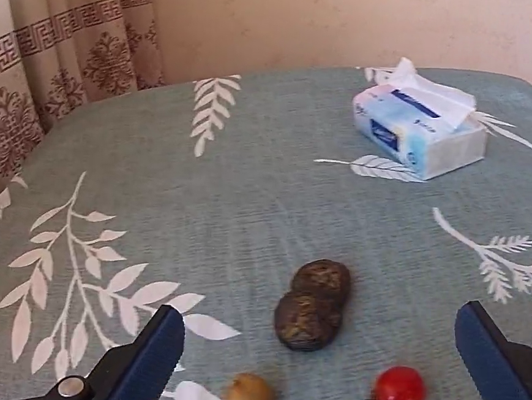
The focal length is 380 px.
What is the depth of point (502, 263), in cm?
27.4
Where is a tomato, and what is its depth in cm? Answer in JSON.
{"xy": [400, 389], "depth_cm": 18.1}
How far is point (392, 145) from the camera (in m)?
0.382
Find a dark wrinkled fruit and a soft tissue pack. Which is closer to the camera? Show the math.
Dark wrinkled fruit: at (308, 318), depth ≈ 21.3 cm
Soft tissue pack: at (420, 121), depth ≈ 35.7 cm
Comparison: 21.3 < 35.7
Answer: dark wrinkled fruit
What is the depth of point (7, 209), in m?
0.315
